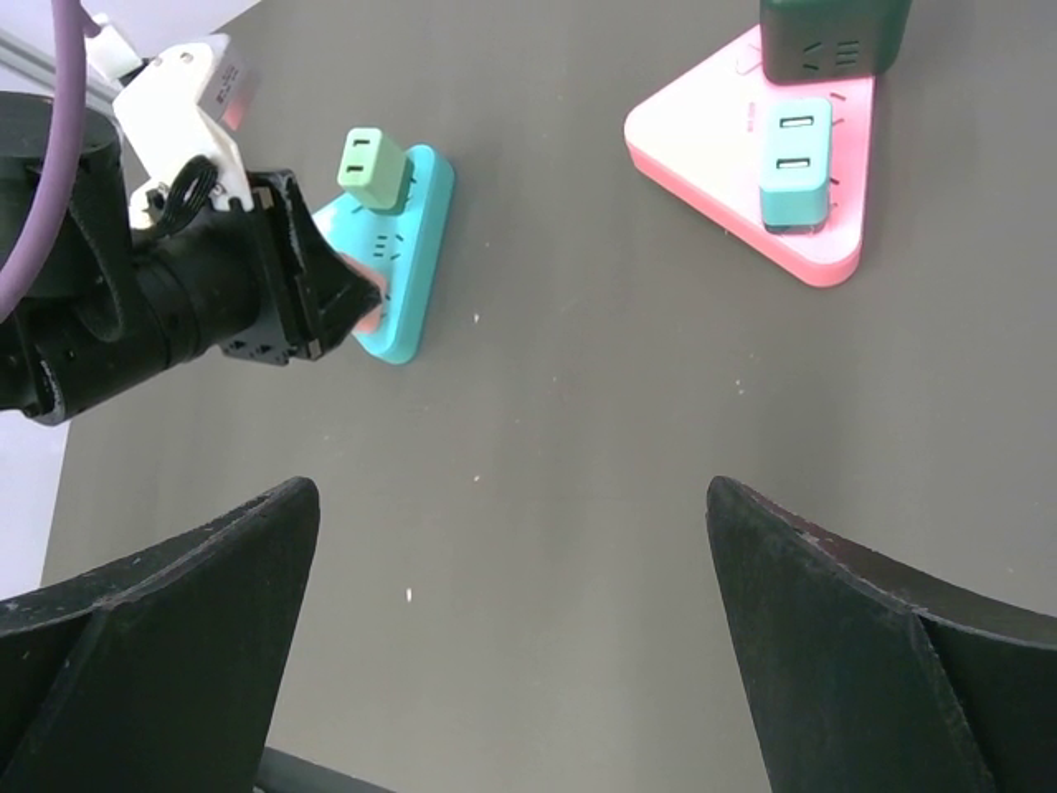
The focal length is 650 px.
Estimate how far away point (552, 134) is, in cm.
42.8
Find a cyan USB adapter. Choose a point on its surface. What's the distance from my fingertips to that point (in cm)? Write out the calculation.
Where the fingertips would meet: pixel (512, 490), depth ≈ 14.9 cm
Cyan USB adapter: pixel (798, 132), depth ≈ 25.5 cm
Ahead = object depth - fingertip depth = 25.5 - 14.9 = 10.6 cm
Right of the fingertips ≈ 11.1 cm
Down from the fingertips ≈ -12.7 cm
Straight-line distance = √(ahead² + right² + down²) = √(10.6² + 11.1² + (-12.7)²) = 19.9 cm
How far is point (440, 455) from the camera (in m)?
0.427
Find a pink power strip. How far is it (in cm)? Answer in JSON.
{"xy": [696, 139], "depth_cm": 31.9}
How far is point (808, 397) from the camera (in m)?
0.309
